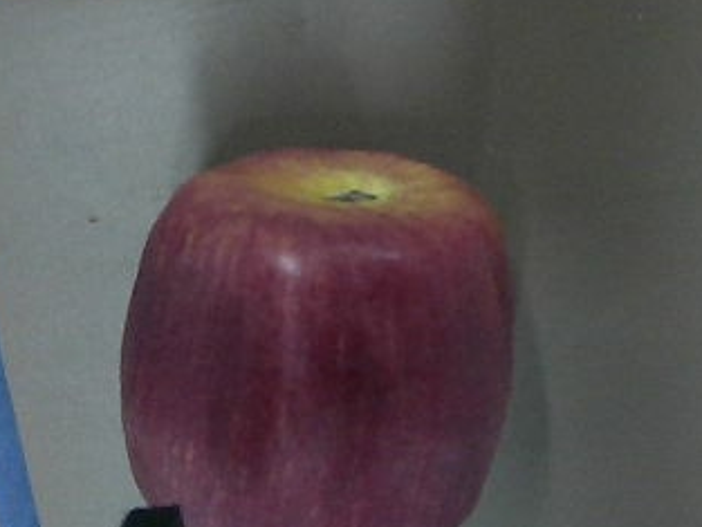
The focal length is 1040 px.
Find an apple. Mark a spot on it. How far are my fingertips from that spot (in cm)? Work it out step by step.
Where the fingertips would meet: at (494, 525), depth: about 16.0 cm
Apple: at (315, 362), depth: about 17.0 cm
Ahead = object depth - fingertip depth = 17.0 - 16.0 = 1.0 cm
Right of the fingertips: about -2.9 cm
Down from the fingertips: about -2.3 cm
Straight-line distance = sqrt(ahead^2 + right^2 + down^2) = sqrt(1.0^2 + (-2.9)^2 + (-2.3)^2) = 3.8 cm
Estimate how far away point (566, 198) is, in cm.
24.0
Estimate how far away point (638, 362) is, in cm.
25.2
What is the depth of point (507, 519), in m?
0.261
